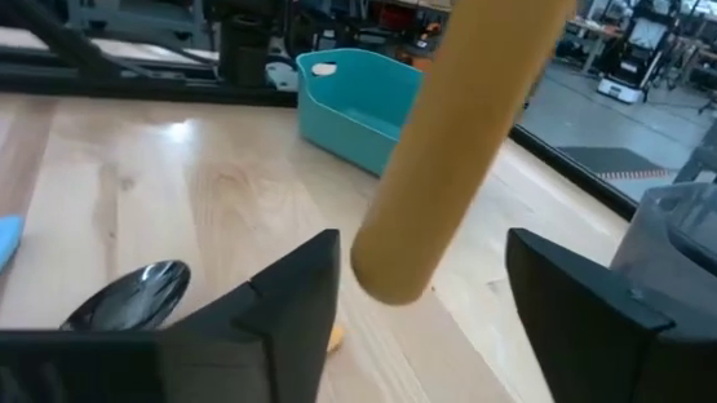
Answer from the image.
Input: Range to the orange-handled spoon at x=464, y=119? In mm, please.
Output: 74
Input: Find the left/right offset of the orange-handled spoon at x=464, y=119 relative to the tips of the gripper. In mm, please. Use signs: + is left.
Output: -4
